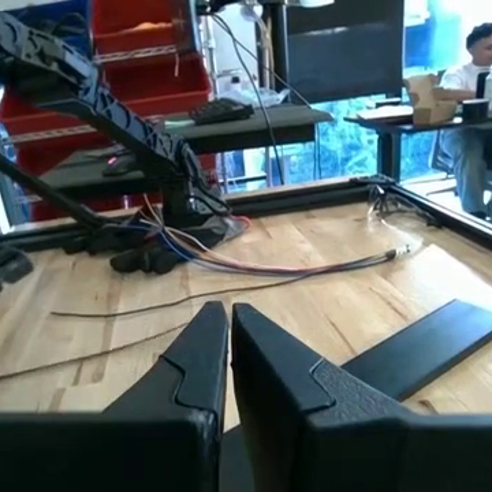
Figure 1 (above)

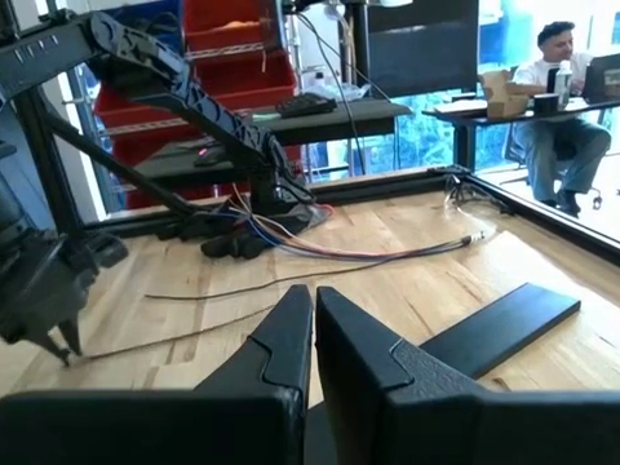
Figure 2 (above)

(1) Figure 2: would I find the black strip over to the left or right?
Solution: Right.
